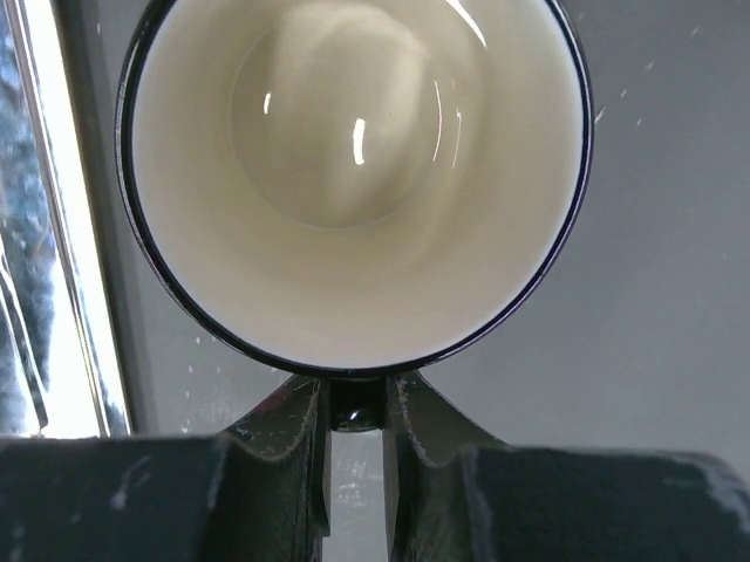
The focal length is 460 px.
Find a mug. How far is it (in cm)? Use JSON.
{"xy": [355, 175], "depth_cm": 16.1}
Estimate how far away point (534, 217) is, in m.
0.101
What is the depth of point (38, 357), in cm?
19.4
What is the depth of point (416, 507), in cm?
5.2
